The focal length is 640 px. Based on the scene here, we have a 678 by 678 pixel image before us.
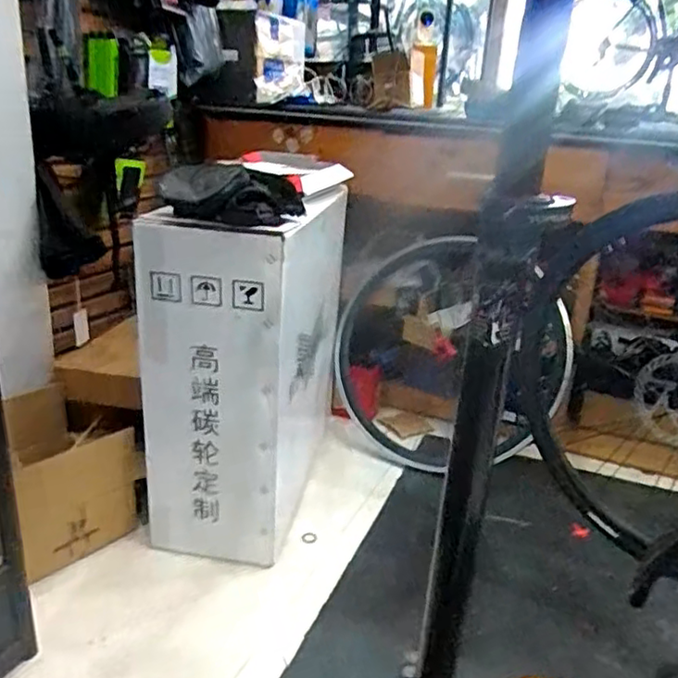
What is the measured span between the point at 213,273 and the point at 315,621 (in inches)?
26.20

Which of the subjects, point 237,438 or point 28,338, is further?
point 28,338

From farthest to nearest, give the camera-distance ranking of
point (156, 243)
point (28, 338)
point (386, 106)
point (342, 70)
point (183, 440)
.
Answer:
1. point (342, 70)
2. point (386, 106)
3. point (28, 338)
4. point (183, 440)
5. point (156, 243)

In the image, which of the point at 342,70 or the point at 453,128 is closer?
the point at 453,128

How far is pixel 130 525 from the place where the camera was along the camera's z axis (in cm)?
136.8

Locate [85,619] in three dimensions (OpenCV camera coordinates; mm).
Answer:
(-463, 512, 1175)

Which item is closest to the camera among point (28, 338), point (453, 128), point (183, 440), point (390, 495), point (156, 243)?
point (156, 243)

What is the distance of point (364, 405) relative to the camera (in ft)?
6.546

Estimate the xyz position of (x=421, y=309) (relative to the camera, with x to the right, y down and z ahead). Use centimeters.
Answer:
(24.6, -8.6, 189.8)

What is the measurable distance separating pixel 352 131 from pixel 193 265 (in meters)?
0.933

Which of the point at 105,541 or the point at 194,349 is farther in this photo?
the point at 105,541

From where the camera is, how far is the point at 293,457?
168.9 centimetres

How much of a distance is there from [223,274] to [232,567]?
23.55 inches

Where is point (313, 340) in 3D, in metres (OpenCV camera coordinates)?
(-0.060, 0.003, 1.511)

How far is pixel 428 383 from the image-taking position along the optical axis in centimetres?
191.7

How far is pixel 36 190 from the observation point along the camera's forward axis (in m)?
1.620

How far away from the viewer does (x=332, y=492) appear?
5.283ft

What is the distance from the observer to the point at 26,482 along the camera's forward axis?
3.893 ft

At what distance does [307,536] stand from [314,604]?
0.219 meters

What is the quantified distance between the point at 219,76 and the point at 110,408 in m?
1.007

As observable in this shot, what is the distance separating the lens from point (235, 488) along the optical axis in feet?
4.120

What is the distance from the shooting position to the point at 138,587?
1240mm

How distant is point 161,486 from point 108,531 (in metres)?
0.183
